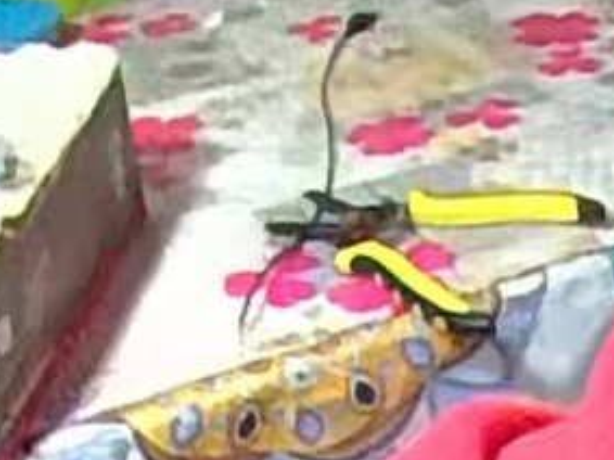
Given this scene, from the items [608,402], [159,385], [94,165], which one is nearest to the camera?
[608,402]

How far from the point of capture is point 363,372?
727mm

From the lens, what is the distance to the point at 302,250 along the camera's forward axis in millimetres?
788

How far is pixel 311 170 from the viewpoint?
866 millimetres

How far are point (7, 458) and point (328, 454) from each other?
0.479 feet

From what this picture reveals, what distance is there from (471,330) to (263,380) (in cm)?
10.1

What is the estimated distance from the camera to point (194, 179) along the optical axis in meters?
0.889

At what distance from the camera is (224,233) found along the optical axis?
82.0cm

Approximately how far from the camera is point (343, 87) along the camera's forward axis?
3.156 feet

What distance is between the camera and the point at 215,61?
1037mm

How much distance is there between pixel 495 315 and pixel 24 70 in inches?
11.41

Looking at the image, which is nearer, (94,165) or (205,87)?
(94,165)

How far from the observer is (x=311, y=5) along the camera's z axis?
1.102 meters

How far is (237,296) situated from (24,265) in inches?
5.18

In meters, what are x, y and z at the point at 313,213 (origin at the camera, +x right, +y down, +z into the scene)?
(0.003, -0.009, 0.821)

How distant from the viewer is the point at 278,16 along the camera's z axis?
108.3cm

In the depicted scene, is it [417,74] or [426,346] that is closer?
[426,346]

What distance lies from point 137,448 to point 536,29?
444 mm

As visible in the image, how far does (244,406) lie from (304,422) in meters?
0.030

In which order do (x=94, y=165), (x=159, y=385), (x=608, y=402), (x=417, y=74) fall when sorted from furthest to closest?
(x=417, y=74) > (x=94, y=165) > (x=159, y=385) > (x=608, y=402)

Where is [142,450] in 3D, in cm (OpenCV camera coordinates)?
(-7.2, 9.7, 70.1)

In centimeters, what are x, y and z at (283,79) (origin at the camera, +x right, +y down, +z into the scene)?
(-1.5, -9.6, 100.0)

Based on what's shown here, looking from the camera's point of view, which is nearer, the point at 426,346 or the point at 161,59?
the point at 426,346
